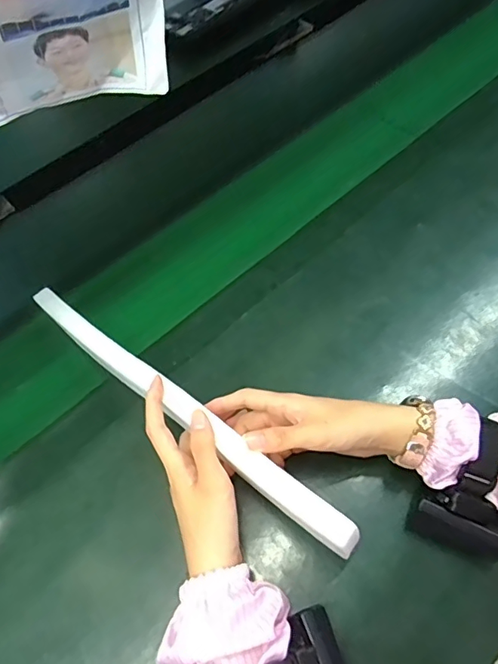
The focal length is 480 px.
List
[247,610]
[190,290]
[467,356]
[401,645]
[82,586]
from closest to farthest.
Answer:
[247,610] < [401,645] < [82,586] < [467,356] < [190,290]

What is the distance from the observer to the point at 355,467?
1.382 ft

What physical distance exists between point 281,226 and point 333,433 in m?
0.27

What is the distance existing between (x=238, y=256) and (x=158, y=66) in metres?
0.28

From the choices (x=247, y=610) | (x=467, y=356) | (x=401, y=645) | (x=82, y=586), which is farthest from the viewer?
(x=467, y=356)

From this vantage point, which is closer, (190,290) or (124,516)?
(124,516)

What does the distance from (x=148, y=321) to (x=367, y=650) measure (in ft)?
1.28

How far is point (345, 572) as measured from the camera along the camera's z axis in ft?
1.25

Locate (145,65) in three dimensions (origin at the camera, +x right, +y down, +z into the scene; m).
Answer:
(-0.065, -0.167, 0.298)

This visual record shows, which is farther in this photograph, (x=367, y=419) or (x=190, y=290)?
(x=190, y=290)

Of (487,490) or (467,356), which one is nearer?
(487,490)

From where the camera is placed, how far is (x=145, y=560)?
40.4 centimetres

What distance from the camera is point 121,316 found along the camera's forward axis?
22.03 inches

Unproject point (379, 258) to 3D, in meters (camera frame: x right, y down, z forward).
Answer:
(0.146, -0.082, 0.535)

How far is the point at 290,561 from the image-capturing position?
38.9cm

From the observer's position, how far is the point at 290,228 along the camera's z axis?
551 millimetres

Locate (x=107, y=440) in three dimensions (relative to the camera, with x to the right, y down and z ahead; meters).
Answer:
(-0.133, 0.102, 0.448)

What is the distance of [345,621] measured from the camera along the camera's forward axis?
36.8 cm

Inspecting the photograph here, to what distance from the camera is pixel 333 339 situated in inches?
19.38

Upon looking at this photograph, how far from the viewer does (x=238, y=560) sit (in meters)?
0.34

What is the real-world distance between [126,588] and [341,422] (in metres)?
0.23

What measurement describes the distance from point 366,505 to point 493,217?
366 millimetres

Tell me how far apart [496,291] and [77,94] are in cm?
43.7
